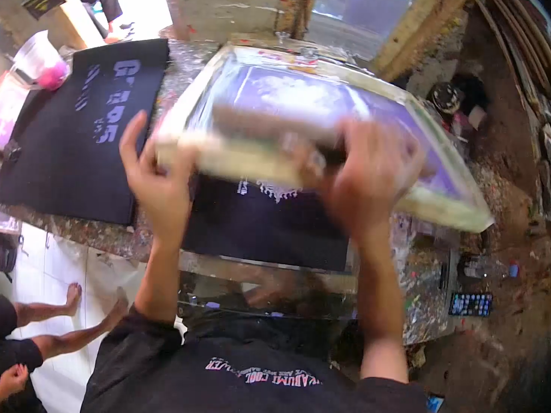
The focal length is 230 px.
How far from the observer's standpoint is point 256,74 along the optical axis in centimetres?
45.0

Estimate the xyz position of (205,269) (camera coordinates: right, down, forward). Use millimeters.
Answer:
(-148, 135, 466)

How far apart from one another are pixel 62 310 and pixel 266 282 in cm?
126.9

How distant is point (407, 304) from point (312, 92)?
0.570m

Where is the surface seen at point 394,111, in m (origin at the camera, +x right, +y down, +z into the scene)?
(0.309, -0.239, 0.499)

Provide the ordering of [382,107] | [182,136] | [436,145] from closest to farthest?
[182,136] → [436,145] → [382,107]

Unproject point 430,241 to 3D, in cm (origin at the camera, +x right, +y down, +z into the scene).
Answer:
(44.7, 9.8, 54.5)

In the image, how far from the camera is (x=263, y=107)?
36.5 centimetres

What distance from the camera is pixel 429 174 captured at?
14.38 inches

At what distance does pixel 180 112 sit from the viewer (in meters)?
0.245

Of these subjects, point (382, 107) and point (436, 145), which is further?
point (382, 107)

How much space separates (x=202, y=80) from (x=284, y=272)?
1.356ft

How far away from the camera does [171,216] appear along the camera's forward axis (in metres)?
0.247

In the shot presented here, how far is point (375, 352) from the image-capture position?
0.913ft

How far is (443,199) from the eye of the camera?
0.263m

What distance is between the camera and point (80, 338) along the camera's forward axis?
0.509 m

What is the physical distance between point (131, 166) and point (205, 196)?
10.15 inches

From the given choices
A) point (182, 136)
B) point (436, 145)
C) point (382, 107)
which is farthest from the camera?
point (382, 107)

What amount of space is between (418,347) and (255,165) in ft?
2.524

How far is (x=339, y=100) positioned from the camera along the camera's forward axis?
445 millimetres

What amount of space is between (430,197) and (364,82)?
1.370 ft
